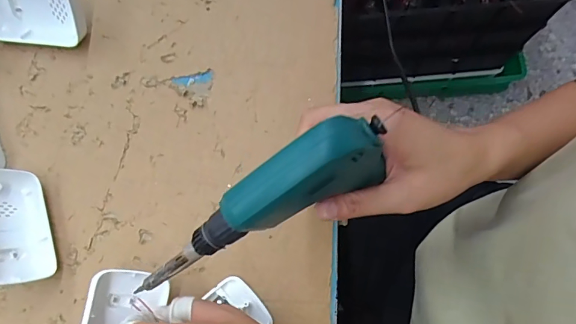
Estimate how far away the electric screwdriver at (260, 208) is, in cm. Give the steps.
Edge pixels: (135, 290), (385, 174)
Physical size parallel to the image plane: about 16.7 cm
Apparent size = sqrt((385 - 135)^2 + (290 - 174)^2) = 276 px
Focal length: about 410 px
Distance = focal length * physical size / apparent size = 410 * 16.7 / 276 = 24.8 cm
